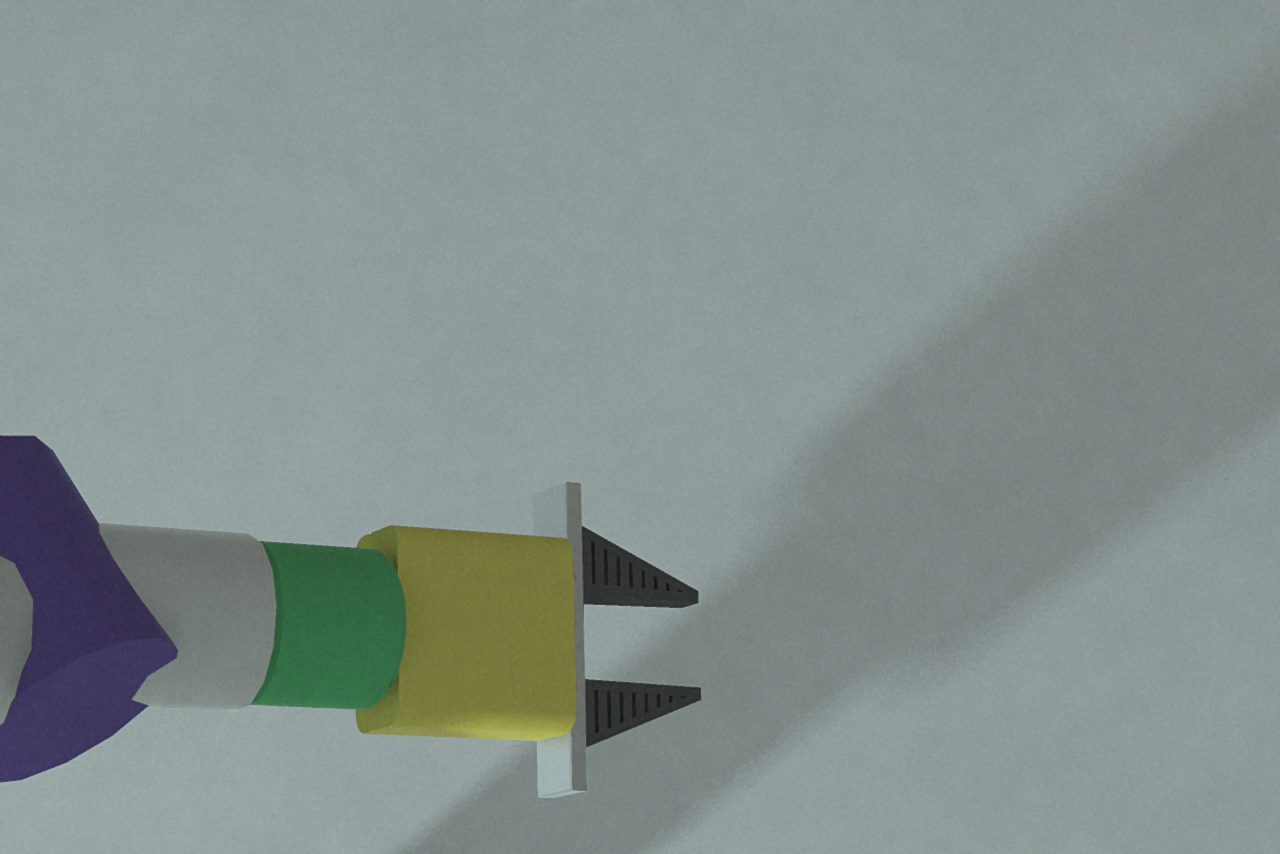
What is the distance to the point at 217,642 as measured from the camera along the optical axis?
93.7cm

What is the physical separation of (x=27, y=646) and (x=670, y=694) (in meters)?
0.220

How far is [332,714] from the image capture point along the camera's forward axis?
1.290m

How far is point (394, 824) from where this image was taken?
1.272 metres

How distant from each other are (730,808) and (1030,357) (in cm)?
23.0

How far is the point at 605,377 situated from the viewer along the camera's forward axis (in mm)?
1351

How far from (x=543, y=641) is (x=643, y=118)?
1.475 feet

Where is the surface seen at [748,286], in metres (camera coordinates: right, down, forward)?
(0.045, -0.058, 1.369)

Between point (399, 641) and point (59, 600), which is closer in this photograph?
point (59, 600)

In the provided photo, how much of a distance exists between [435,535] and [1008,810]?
373 mm

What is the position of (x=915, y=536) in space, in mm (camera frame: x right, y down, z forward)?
(110, 44, 1325)

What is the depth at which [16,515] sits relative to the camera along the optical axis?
913mm

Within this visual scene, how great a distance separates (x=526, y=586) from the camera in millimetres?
998

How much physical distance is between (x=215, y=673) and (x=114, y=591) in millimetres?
44

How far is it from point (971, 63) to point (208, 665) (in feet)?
1.930

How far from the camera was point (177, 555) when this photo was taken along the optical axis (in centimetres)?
93.9

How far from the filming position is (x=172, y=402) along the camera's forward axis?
4.407 feet

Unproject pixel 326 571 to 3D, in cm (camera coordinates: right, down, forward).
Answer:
(-9.1, 4.2, 96.2)

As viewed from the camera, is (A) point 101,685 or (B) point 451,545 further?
(B) point 451,545

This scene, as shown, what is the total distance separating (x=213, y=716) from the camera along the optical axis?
4.227 ft
